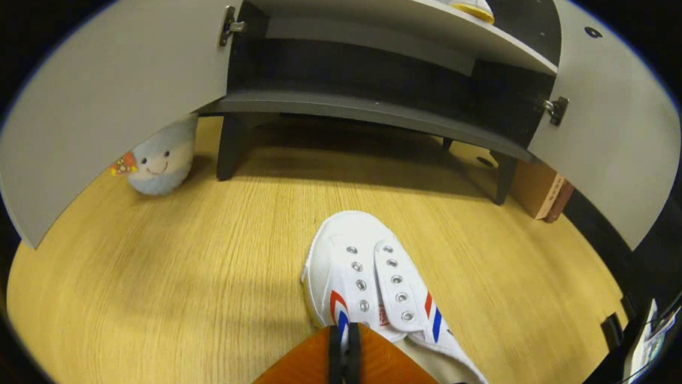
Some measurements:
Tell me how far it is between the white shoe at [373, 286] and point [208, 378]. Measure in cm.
About 15.4 cm.

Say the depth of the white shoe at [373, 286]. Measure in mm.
About 166 mm.

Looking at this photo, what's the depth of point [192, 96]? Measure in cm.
About 19.0 cm.

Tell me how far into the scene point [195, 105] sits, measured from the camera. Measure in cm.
About 20.2 cm.

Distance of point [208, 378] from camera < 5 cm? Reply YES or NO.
NO.

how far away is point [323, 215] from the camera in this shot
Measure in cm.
About 28.2 cm.

